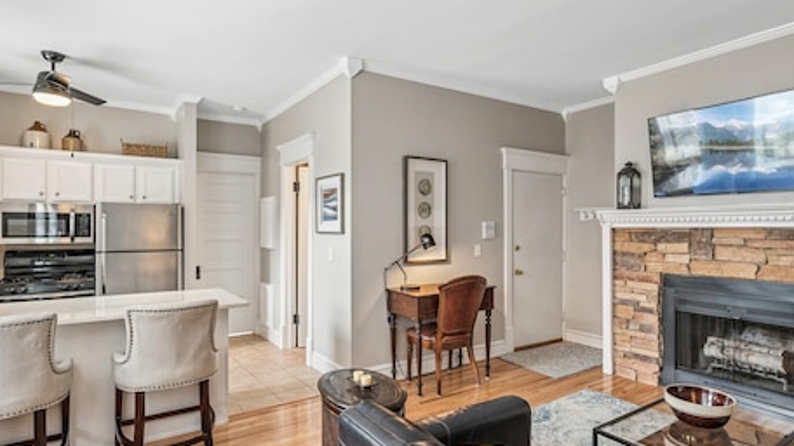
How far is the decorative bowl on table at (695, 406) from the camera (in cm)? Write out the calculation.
Endpoints: (663, 397), (735, 410)
Actual span ≈ 33.0 cm
Span in pixels = √((735 - 663)² + (410 - 397)²) = 73 px
Focal length ≈ 480 px
Distance from the camera = focal length × actual span / span in pixels = 480 × 33.0 / 73 = 217.0 cm
